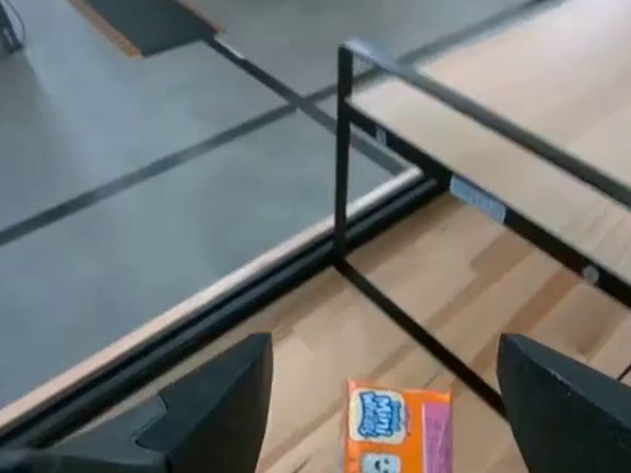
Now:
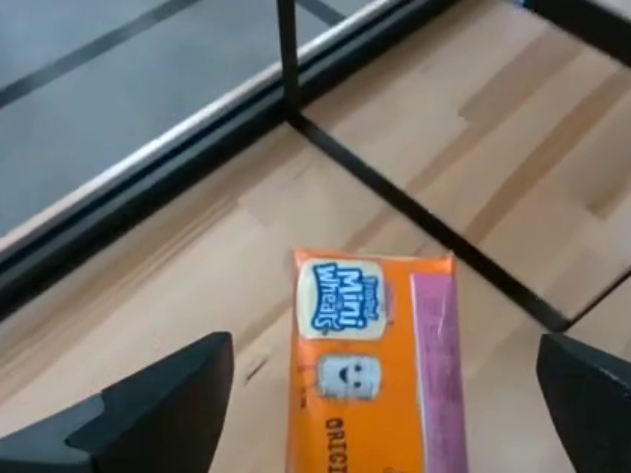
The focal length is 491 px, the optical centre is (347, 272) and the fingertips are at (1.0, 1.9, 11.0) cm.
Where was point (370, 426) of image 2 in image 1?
out of view
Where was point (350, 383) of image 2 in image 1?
[382, 470]
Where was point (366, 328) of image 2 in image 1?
[392, 436]
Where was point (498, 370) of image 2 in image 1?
out of view
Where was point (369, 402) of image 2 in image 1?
out of view
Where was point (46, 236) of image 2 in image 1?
[151, 346]
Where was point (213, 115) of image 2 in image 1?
[280, 259]
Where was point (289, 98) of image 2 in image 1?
[337, 249]
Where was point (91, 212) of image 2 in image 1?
[187, 328]
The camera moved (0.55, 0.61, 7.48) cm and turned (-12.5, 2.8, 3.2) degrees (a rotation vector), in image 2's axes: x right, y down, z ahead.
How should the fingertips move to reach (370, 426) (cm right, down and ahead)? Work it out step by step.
Same point in image 1: out of view, so can't triangulate
Depth ≈ 10.0 cm
Right of the camera = (x - centre x) × depth / focal length = (370 - 347) × 10.0 / 491 = 0.5 cm
Down from the camera = (y - centre y) × depth / focal length = (426 - 272) × 10.0 / 491 = 3.1 cm
Offset = (right, down, depth) - fingertips = (0.5, 3.1, 10.0) - (1.0, 1.9, 11.0) = (-0.5, 1.2, -1.0) cm
Is that point where the fingertips would close? yes
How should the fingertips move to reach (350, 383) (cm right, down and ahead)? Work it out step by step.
Same point in image 1: (382, 470)
Lens distortion: small
Corrected for the turn = (382, 470) rotated by (12.5, -2.8, -3.2) degrees = (364, 352)
Parallax in y = 352 - 383 = -31 px
Pixels from centre = 352 - 272 = 80 px
Depth = (focal length × move down - pixels from centre × move ahead) / parallax = (491 × 0.61 - 80 × 7.48) / (-31) = (299.51 - 598.4) / (-31) = -298.89 / (-31) = 9.6 cm
Right of the camera = (x - centre x) × depth / focal length = (350 - 347) × 9.6 / 491 = 0.1 cm
Down from the camera = (y - centre y) × depth / focal length = (383 - 272) × 9.6 / 491 = 2.2 cm
Offset = (right, down, depth) - fingertips = (0.1, 2.2, 9.6) - (1.0, 1.9, 11.0) = (-0.9, 0.3, -1.4) cm
Is that point where the fingertips would close? yes
